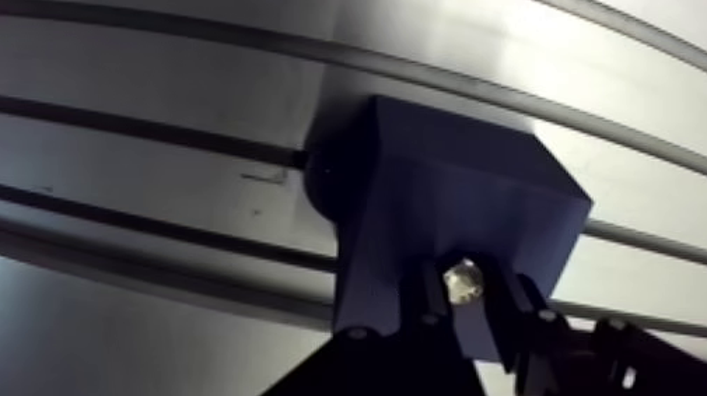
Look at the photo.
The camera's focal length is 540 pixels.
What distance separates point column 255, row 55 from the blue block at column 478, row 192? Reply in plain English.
The estimated distance from the blue block at column 478, row 192 to point column 255, row 55 is 11.1 cm.
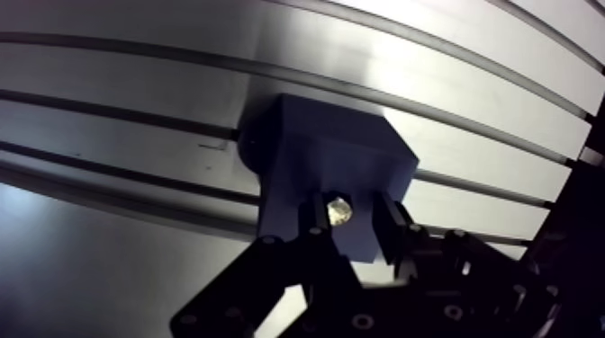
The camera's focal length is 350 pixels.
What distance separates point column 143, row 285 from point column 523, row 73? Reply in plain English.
The estimated distance from point column 523, row 73 to point column 143, row 285 is 38.1 cm.
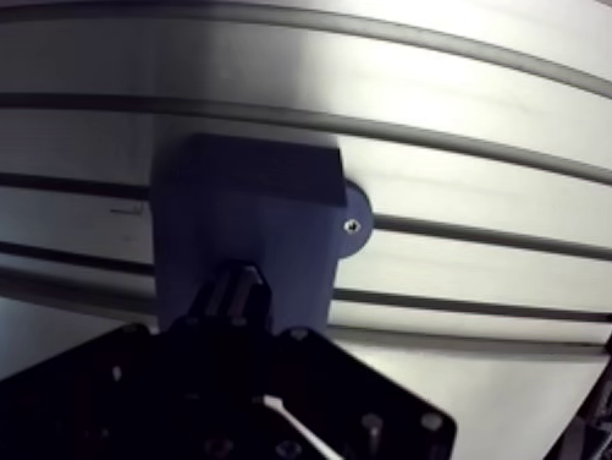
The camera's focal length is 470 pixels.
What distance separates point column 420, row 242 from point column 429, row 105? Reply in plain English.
The estimated distance from point column 429, row 105 to point column 420, row 242 is 7.7 cm.
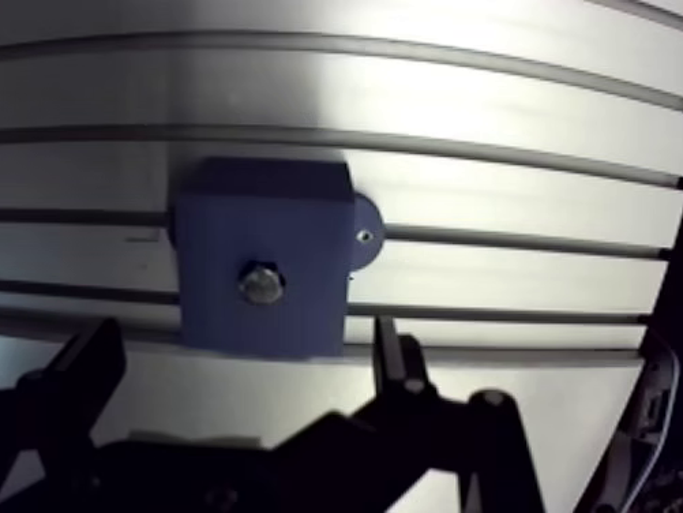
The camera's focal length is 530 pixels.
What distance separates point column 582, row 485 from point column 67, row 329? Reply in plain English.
The estimated distance from point column 67, row 329 to point column 582, row 485 is 41.0 cm.
